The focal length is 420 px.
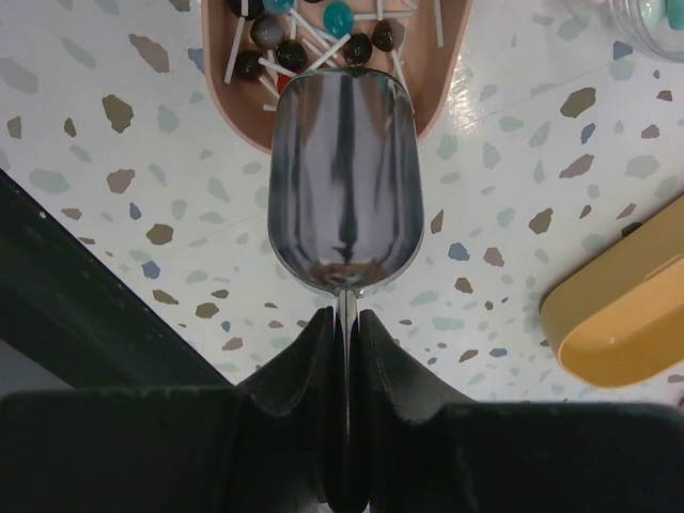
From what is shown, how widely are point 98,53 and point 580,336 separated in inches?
14.95

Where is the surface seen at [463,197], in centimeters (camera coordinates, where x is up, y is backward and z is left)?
(4.1, -26.1, -7.0)

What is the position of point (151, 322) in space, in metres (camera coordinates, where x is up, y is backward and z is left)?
(-0.044, -0.312, 0.149)

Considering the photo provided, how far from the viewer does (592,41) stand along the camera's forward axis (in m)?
0.208

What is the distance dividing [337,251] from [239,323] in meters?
0.223

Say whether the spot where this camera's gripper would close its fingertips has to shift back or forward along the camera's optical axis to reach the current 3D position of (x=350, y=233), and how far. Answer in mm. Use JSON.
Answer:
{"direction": "back", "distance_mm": 27}

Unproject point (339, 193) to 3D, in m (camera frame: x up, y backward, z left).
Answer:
(0.021, -0.129, 0.003)

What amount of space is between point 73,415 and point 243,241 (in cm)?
24.7

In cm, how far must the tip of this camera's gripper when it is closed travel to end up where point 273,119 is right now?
11.1

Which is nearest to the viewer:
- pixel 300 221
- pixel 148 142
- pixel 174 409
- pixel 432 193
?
pixel 174 409

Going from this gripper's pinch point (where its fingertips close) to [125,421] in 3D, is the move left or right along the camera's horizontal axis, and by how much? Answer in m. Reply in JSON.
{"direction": "left", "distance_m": 0.016}

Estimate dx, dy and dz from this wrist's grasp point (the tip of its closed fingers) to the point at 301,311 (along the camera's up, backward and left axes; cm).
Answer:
(-1.8, -16.8, 3.5)

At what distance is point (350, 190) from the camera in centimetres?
13.0

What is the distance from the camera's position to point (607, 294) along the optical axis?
27.0cm

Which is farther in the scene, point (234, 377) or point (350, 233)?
point (234, 377)

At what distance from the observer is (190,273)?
28.8 cm

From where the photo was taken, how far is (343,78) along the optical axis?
0.446ft

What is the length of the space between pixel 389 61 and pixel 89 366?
12.66 inches

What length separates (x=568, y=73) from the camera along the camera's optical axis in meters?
0.217

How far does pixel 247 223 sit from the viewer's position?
10.49 inches

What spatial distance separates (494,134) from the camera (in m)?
0.236

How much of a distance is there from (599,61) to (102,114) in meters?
0.260

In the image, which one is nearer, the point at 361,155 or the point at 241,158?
the point at 361,155

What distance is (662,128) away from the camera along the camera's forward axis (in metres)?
0.239

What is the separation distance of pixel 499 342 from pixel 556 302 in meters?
0.066

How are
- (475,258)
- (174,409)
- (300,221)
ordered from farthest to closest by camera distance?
(475,258)
(300,221)
(174,409)
